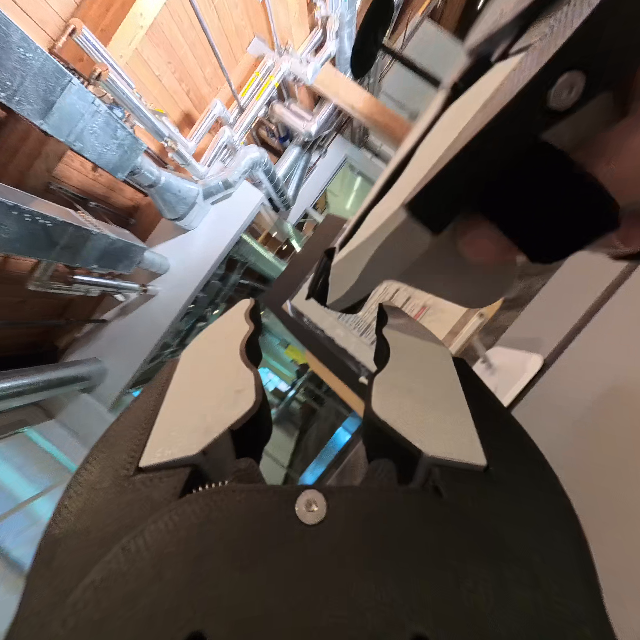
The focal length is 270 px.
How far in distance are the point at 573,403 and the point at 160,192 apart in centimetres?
282.2

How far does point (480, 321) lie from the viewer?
0.441 meters

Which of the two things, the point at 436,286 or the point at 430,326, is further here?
the point at 430,326

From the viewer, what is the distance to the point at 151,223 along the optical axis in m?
2.907

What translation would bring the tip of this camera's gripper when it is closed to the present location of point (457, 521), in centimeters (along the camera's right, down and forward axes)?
(2.6, 4.5, -9.6)

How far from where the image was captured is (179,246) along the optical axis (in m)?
2.880

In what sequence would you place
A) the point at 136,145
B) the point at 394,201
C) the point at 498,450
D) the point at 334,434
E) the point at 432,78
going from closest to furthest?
the point at 498,450 < the point at 394,201 < the point at 432,78 < the point at 136,145 < the point at 334,434

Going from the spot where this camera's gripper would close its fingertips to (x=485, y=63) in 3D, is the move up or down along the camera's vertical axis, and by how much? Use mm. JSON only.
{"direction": "up", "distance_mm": 81}

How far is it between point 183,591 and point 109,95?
240.6cm

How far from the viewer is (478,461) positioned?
61 millimetres

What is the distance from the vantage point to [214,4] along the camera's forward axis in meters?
2.262

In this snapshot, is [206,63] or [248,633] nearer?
[248,633]

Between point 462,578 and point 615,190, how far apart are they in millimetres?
100

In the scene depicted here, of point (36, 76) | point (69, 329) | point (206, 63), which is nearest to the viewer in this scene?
point (36, 76)

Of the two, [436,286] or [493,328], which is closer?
[436,286]

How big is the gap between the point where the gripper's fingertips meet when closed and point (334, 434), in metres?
4.213

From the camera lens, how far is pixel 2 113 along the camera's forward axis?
1.675 meters

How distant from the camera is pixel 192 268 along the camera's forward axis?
2877 mm

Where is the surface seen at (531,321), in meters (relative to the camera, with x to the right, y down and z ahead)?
(0.439, 0.003, 0.558)

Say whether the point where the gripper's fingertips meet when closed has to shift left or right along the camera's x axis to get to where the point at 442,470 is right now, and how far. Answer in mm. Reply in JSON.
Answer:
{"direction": "right", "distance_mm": 28}

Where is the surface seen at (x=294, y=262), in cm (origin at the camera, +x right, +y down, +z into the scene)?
(-6.6, -14.7, 69.1)

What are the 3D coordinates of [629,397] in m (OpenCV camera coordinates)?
(0.362, 0.091, 0.314)

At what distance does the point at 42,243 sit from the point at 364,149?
4502 millimetres

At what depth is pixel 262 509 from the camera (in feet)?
0.160

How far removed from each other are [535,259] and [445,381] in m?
0.046

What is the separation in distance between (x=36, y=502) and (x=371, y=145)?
5.903 m

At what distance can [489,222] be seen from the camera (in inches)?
3.23
